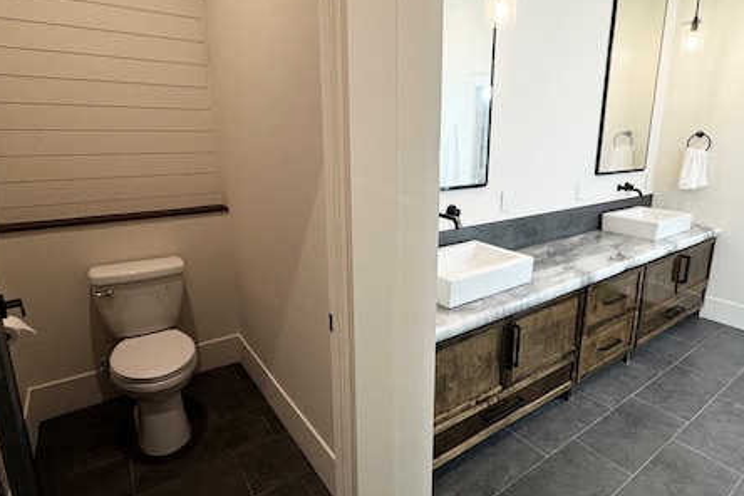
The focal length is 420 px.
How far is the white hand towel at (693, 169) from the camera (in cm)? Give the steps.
Edges: (693, 147), (693, 190)
Actual size ≈ 31.3 cm
Size in the image = 190 − 147 = 43 px
Depth = focal length × actual size ÷ size in the image = 420 × 31.3 ÷ 43 = 305.7 cm
